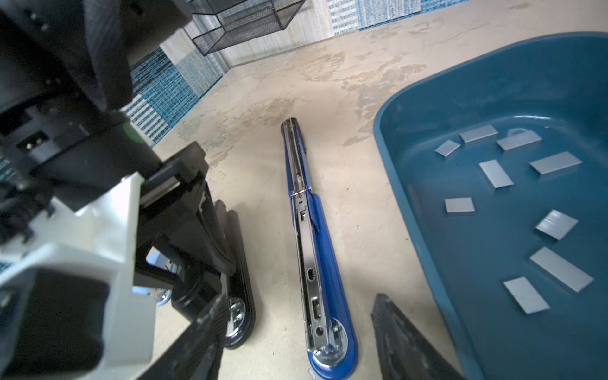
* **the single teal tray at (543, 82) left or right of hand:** right
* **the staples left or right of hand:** right
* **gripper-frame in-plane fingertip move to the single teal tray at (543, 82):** right: 20.2 centimetres, then up: 8.1 centimetres
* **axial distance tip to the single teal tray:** 13.0 centimetres
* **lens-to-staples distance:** 17.7 centimetres
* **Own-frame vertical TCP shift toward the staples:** up
